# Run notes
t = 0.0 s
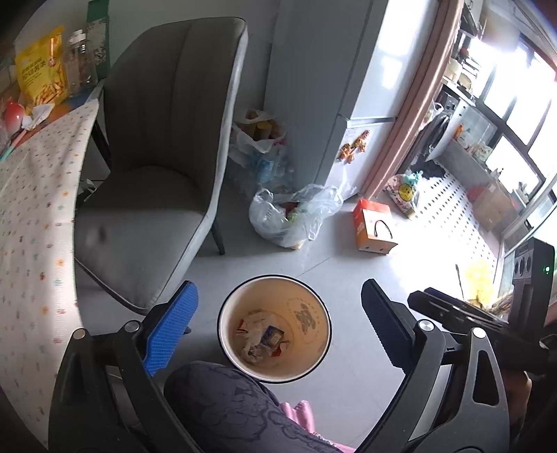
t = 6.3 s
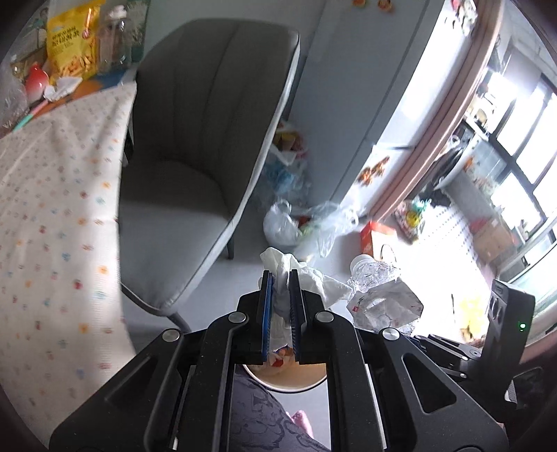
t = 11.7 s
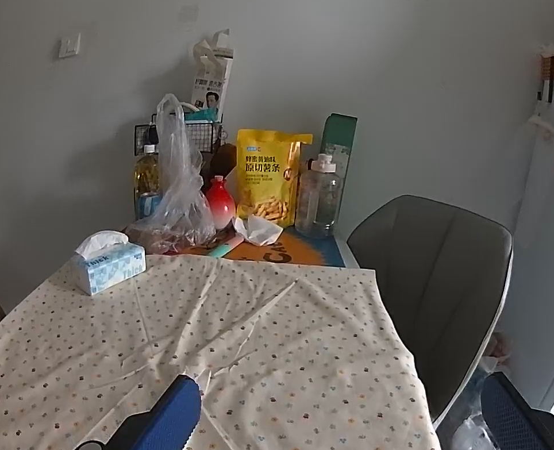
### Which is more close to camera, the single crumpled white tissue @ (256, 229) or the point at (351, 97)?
the single crumpled white tissue @ (256, 229)

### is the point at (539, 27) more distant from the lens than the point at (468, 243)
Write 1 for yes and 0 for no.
1

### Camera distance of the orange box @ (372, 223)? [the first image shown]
1.042 metres

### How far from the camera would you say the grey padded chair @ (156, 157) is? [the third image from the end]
0.576 metres

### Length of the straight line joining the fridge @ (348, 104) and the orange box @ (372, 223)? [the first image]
0.628 metres

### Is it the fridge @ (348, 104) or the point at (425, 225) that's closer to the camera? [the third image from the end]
the fridge @ (348, 104)

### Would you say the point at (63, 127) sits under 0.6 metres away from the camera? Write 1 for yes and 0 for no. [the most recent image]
0

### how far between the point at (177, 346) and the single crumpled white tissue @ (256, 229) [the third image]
0.519 metres

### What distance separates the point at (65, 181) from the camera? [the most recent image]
1.213 metres

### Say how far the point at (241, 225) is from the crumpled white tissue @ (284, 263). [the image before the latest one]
0.940 metres

